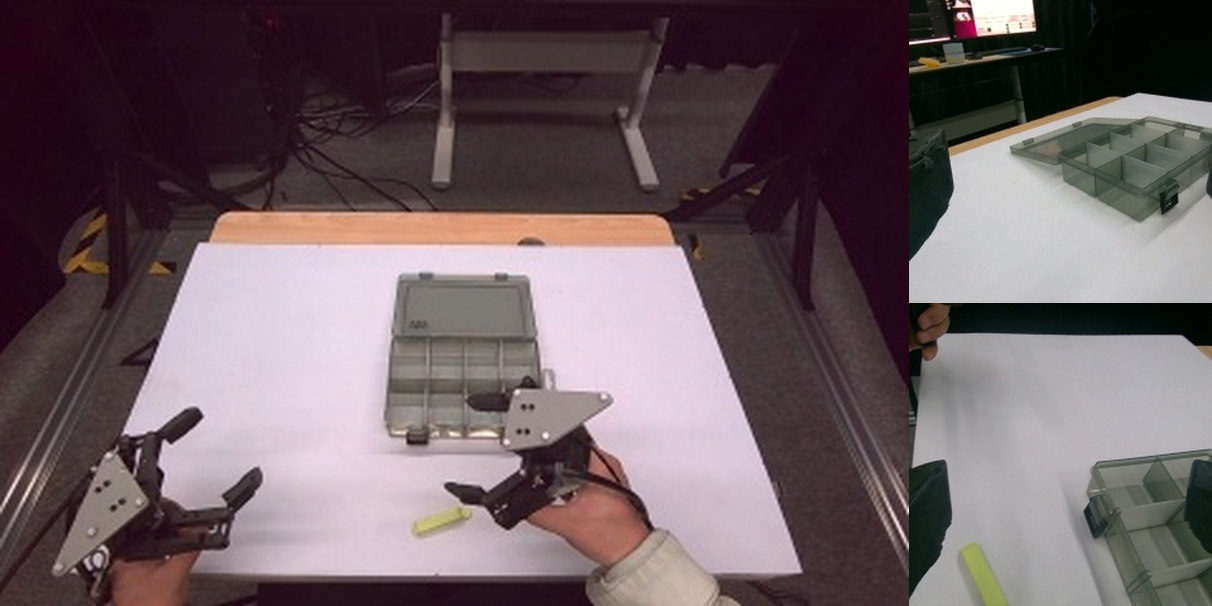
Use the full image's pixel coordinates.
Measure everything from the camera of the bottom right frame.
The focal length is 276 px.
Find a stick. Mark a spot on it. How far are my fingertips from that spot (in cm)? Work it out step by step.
Where the fingertips would meet: pixel (1063, 470), depth ≈ 11.2 cm
Stick: pixel (984, 573), depth ≈ 20.2 cm
Ahead = object depth − fingertip depth = 20.2 − 11.2 = 9.0 cm
Right of the fingertips ≈ -5.2 cm
Down from the fingertips ≈ 8.2 cm
Total distance = √(ahead² + right² + down²) = √(9.0² + (-5.2)² + 8.2²) = 13.2 cm
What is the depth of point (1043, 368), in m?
0.412
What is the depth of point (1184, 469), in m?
0.276
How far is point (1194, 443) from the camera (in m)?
0.338
